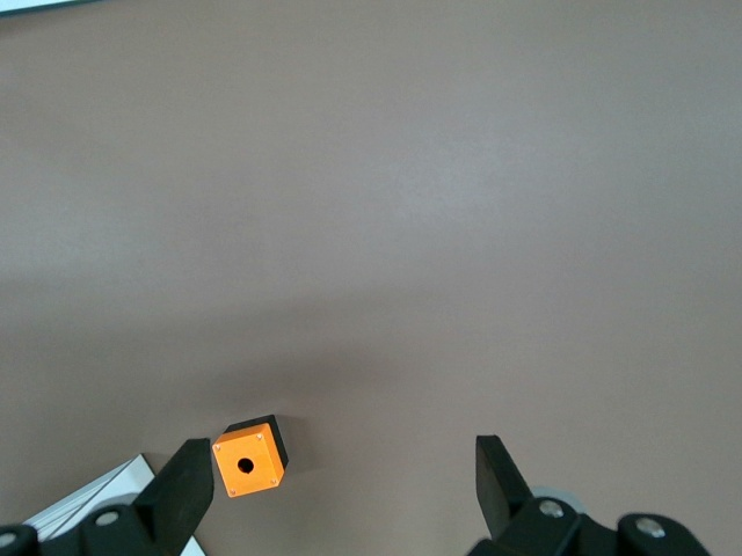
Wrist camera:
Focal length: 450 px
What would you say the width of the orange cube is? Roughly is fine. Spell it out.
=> ninety-one millimetres
